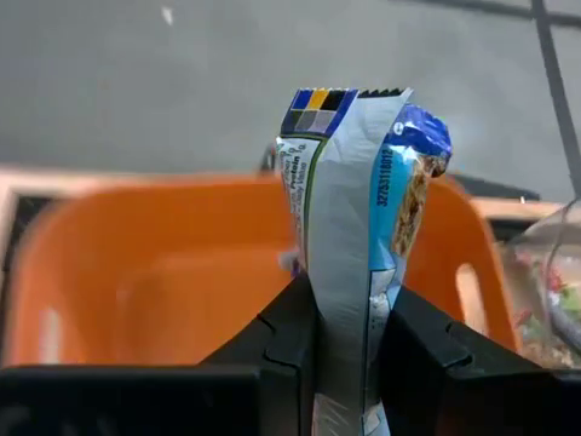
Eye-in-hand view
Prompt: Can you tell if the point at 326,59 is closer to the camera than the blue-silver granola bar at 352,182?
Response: no

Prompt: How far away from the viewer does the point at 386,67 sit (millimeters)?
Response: about 1397 millimeters

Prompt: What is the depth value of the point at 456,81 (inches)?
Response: about 55.1 inches

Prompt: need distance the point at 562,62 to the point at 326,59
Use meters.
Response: about 0.965 meters

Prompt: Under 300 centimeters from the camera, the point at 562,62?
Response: yes

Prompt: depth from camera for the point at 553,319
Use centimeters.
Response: about 33.9 centimeters

